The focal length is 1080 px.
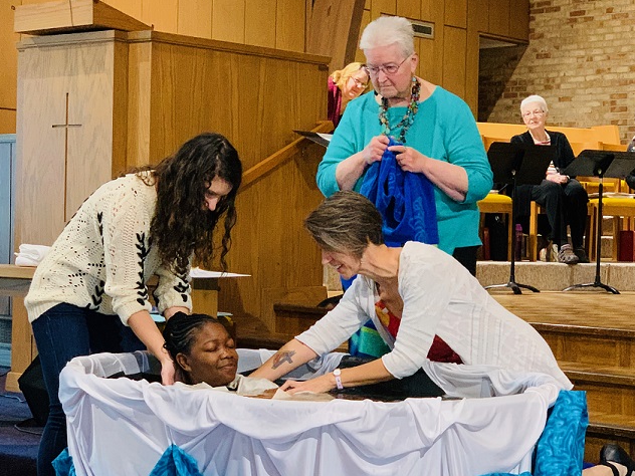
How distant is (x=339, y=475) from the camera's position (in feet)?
7.26

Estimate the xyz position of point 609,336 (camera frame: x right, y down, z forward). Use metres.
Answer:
(1.16, 0.39, 4.32)

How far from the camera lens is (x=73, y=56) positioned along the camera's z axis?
15.9 feet

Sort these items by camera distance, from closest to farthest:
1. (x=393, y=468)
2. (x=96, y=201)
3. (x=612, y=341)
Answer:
(x=393, y=468) < (x=96, y=201) < (x=612, y=341)

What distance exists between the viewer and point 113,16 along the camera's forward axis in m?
4.73

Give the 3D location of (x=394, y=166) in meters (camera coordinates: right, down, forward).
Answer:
(0.24, -0.22, 3.34)

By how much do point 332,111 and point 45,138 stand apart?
2.31 meters

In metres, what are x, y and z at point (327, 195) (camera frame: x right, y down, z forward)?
(0.03, -0.14, 3.58)

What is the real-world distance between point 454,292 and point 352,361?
0.53 meters

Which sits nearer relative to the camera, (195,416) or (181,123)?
(195,416)

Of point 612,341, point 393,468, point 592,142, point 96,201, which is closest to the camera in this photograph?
point 393,468

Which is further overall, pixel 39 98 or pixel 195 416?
pixel 39 98

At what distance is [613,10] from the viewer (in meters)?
11.4

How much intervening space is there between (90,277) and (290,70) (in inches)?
99.4

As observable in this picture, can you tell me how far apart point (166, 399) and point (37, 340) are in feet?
2.52

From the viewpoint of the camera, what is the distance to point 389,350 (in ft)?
10.8

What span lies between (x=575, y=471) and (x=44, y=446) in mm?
1373

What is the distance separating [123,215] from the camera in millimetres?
2833

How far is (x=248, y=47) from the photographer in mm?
5048

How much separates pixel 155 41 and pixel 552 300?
2599 mm

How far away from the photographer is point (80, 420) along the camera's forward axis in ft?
8.26

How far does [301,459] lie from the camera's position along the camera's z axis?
2214 mm
